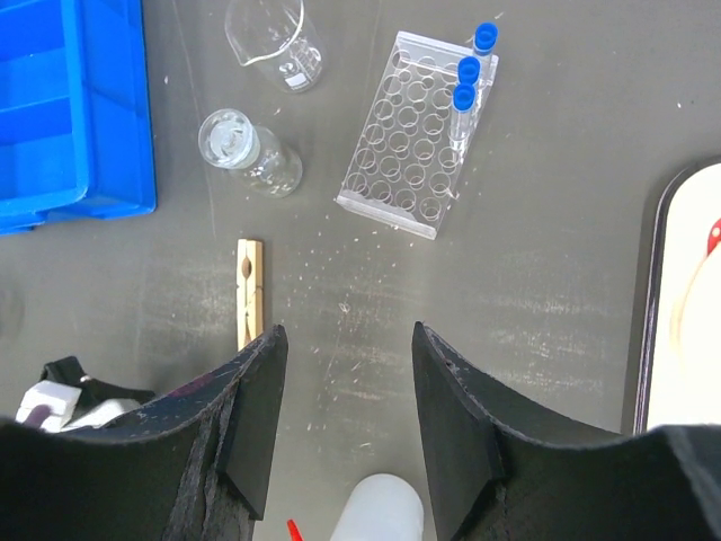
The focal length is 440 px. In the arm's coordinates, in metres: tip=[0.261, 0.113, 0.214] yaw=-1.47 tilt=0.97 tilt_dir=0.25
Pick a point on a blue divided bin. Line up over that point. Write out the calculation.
Blue divided bin: at (76, 140)
Where the gripper would land: (406, 320)
Gap right in the picture ≈ -0.226 m
Gap up in the picture ≈ 0.127 m
Picture right, in the arm's axes = (cos(yaw), sin(yaw)) = (cos(-1.47), sin(-1.47)) = (0.101, -0.995)
Picture up, in the arm's axes = (-sin(yaw), cos(yaw)) = (0.995, 0.101)
Move = gap right × picture right + gap up × picture up = -0.226 × (0.101, -0.995) + 0.127 × (0.995, 0.101) = (0.104, 0.238) m
Target = tip + move = (0.261, 0.113) + (0.104, 0.238) = (0.365, 0.351) m
Length of the move = √(0.104² + 0.238²) = 0.260 m
Lined up before moving (within 0.02 m)? 0.260 ≥ 0.02, so no
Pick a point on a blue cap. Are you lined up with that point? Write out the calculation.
Blue cap: at (487, 33)
Where the gripper would land: (406, 320)
Gap right in the picture ≈ 0.057 m
Gap up in the picture ≈ 0.169 m
Picture right, in the arm's axes = (cos(yaw), sin(yaw)) = (cos(-1.47), sin(-1.47)) = (0.101, -0.995)
Picture up, in the arm's axes = (-sin(yaw), cos(yaw)) = (0.995, 0.101)
Move = gap right × picture right + gap up × picture up = 0.057 × (0.101, -0.995) + 0.169 × (0.995, 0.101) = (0.174, -0.040) m
Target = tip + move = (0.261, 0.113) + (0.174, -0.040) = (0.435, 0.073) m
Length of the move = √(0.174² + (-0.040)²) = 0.179 m
Lined up (within 0.02 m)? 0.179 ≥ 0.02, so no
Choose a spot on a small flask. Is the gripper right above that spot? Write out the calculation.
Small flask: at (233, 145)
Where the gripper would land: (406, 320)
Gap right in the picture ≈ -0.101 m
Gap up in the picture ≈ 0.112 m
Picture right, in the arm's axes = (cos(yaw), sin(yaw)) = (cos(-1.47), sin(-1.47)) = (0.101, -0.995)
Picture up, in the arm's axes = (-sin(yaw), cos(yaw)) = (0.995, 0.101)
Move = gap right × picture right + gap up × picture up = -0.101 × (0.101, -0.995) + 0.112 × (0.995, 0.101) = (0.101, 0.112) m
Target = tip + move = (0.261, 0.113) + (0.101, 0.112) = (0.362, 0.225) m
Length of the move = √(0.101² + 0.112²) = 0.151 m
Lined up (within 0.02 m)? 0.151 ≥ 0.02, so no
